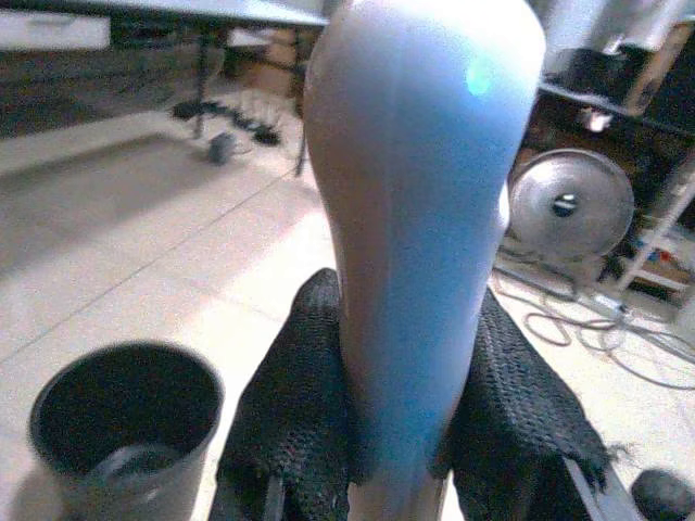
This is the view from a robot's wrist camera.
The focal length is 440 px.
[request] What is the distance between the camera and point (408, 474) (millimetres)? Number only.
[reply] 67
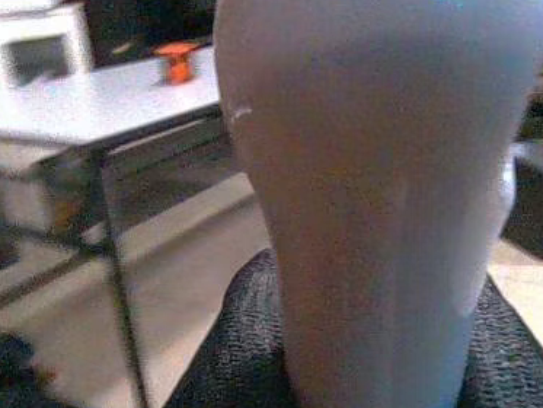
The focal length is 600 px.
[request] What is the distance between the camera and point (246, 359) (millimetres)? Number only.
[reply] 64
